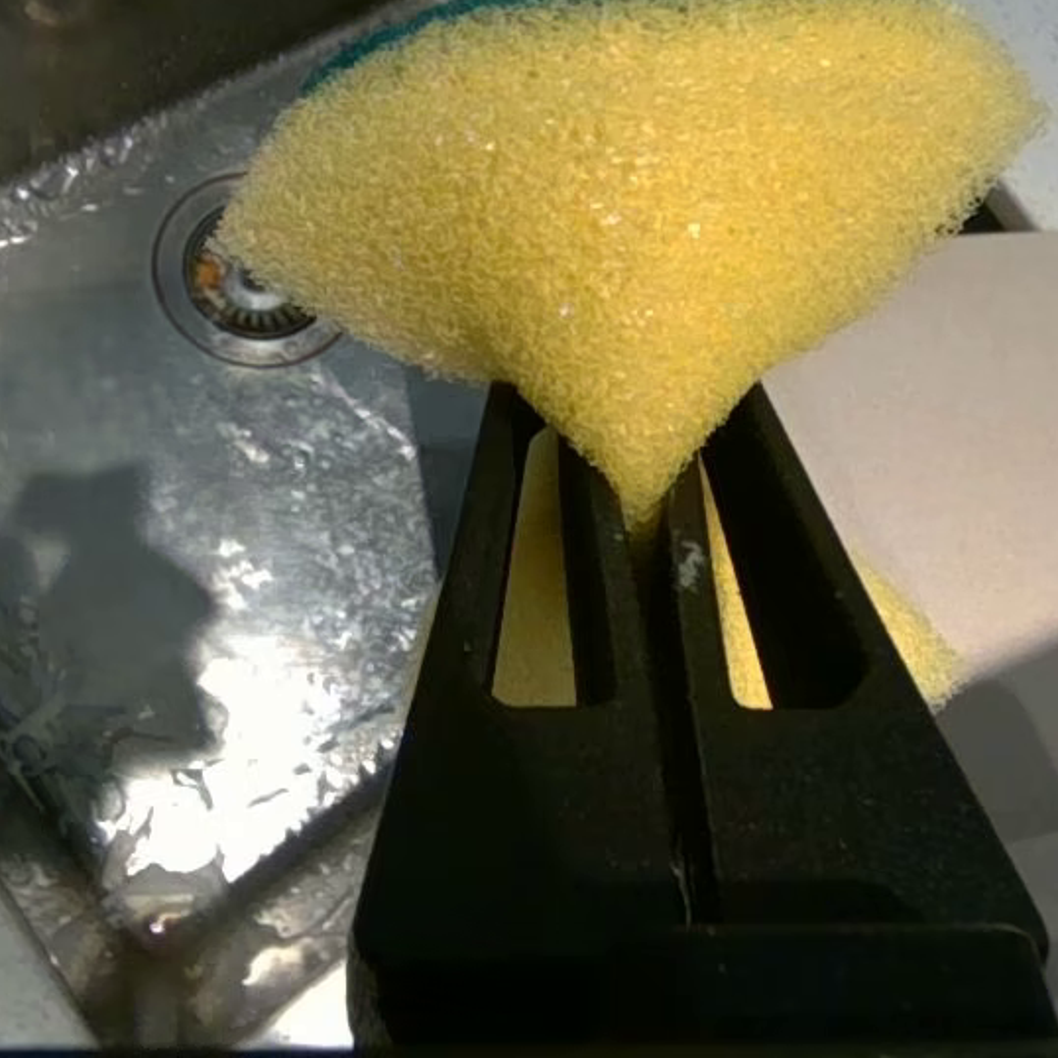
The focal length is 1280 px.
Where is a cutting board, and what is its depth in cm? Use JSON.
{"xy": [1039, 455], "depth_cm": 52.2}
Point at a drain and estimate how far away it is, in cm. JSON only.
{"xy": [236, 317], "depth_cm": 66.8}
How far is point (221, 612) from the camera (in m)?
0.616
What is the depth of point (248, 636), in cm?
61.8
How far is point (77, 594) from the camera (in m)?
0.598
